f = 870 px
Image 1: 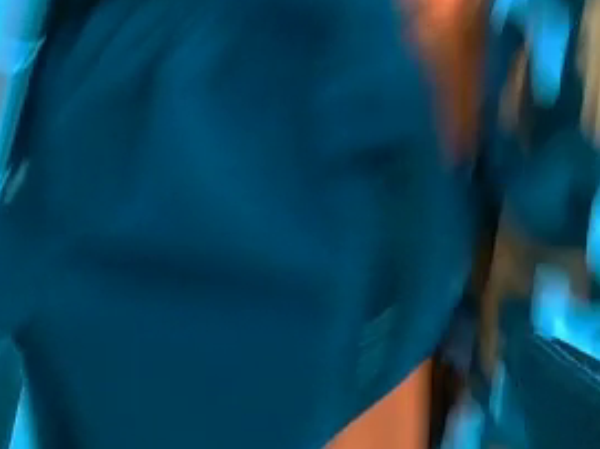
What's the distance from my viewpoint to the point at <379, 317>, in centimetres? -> That's 36.1 cm.
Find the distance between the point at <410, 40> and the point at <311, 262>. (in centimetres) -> 9.6 cm
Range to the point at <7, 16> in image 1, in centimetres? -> Around 34.0 cm.
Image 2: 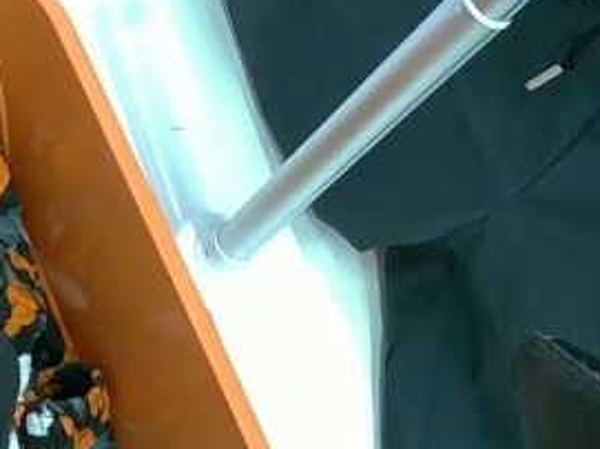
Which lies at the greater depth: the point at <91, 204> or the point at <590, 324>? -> The point at <590, 324> is further.
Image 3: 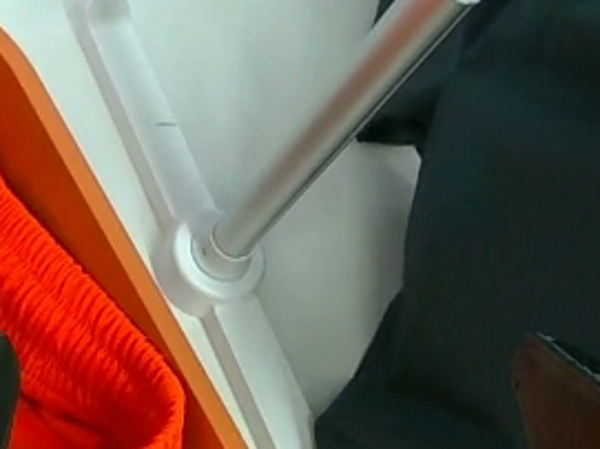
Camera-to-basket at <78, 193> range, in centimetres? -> It's about 31.0 cm away.
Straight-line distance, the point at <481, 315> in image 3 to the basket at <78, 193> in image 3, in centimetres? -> 19.4 cm or so.
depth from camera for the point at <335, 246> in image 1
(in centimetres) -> Estimated at 35.2 cm.
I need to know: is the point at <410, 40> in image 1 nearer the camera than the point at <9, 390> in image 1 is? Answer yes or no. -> no
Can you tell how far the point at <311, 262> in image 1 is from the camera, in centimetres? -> Its depth is about 35.5 cm.
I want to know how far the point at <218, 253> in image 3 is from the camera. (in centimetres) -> About 46.7 cm from the camera.
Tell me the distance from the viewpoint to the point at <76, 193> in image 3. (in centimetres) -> The depth is 31.1 cm.
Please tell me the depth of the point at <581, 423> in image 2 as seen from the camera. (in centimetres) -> It's 12.1 cm away.
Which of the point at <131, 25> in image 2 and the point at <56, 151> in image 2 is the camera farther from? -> The point at <131, 25> in image 2 lies farther out.
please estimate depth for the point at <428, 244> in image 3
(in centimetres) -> Looks like 42.4 cm.
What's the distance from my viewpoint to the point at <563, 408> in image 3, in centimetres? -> 12.9 cm, roughly.
